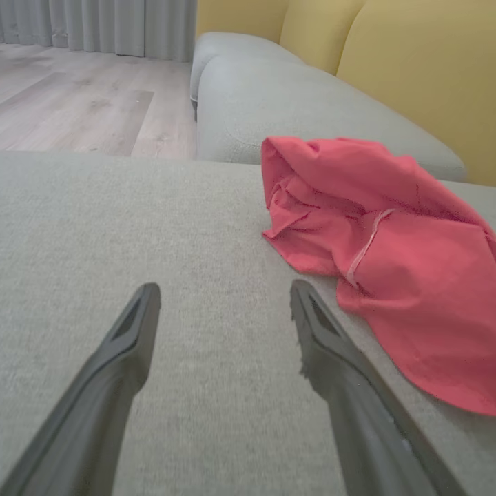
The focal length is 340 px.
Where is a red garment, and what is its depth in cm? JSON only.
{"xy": [479, 317], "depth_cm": 18.0}
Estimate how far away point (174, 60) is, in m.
3.41
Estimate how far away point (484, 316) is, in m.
0.18
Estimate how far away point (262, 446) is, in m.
0.17
